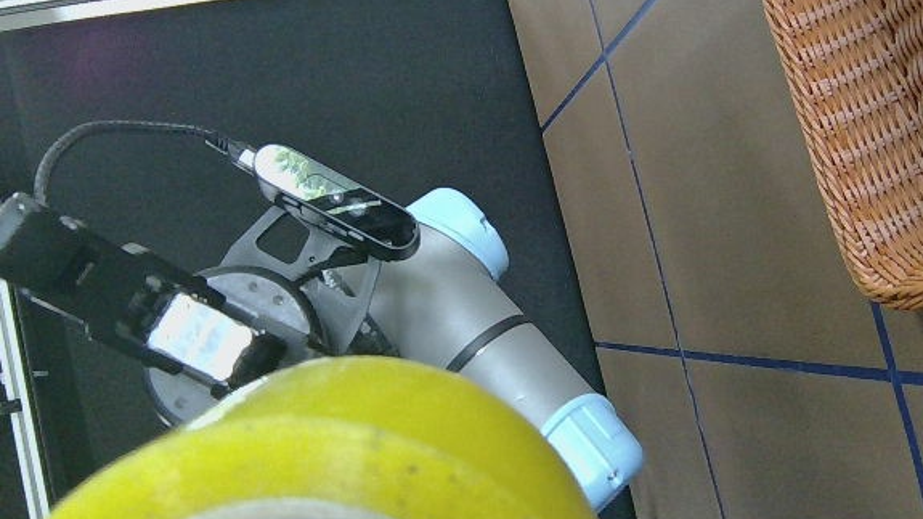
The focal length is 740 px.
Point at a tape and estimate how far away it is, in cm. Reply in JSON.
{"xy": [394, 449], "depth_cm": 10.7}
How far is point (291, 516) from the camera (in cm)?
10.7
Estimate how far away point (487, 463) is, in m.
0.11
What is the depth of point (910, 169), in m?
0.46
